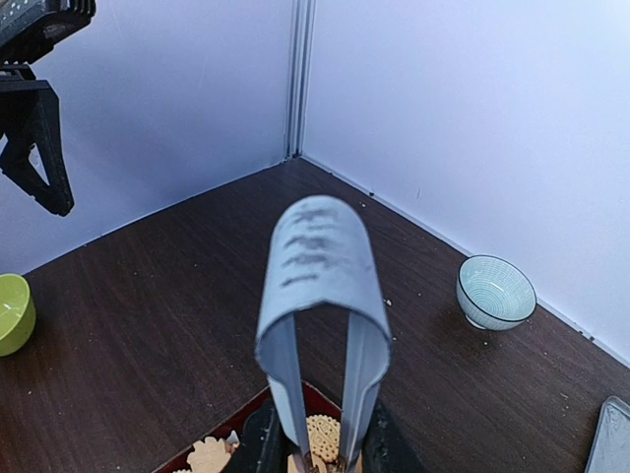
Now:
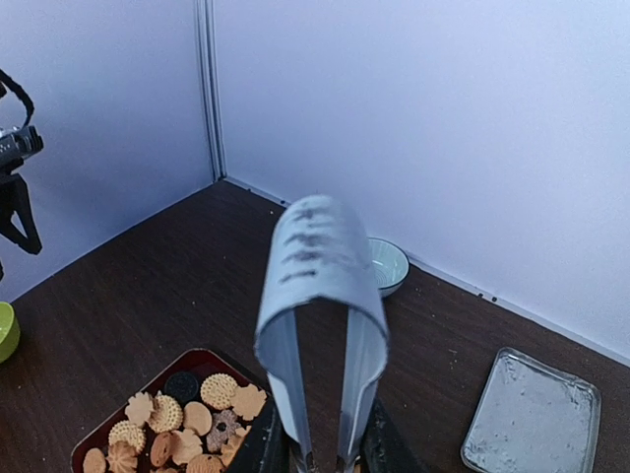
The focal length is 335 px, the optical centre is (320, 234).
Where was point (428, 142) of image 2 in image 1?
[569, 159]
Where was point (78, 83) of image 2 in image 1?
[150, 13]
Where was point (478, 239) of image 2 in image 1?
[595, 274]
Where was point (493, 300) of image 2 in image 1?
[591, 339]
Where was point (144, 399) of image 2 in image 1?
[217, 447]
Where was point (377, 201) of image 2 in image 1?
[493, 213]
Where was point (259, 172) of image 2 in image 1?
[348, 157]
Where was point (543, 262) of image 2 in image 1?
out of view
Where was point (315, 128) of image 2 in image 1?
[435, 117]
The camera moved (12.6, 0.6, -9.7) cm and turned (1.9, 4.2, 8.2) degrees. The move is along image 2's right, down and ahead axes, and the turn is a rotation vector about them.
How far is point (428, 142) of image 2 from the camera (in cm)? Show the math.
Match in image 1: (569, 159)
Lens distortion: too large to triangulate
Depth ≈ 47.7 cm
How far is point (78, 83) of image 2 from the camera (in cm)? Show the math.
Match in image 1: (150, 13)
Lens distortion: too large to triangulate
Depth ≈ 46.1 cm
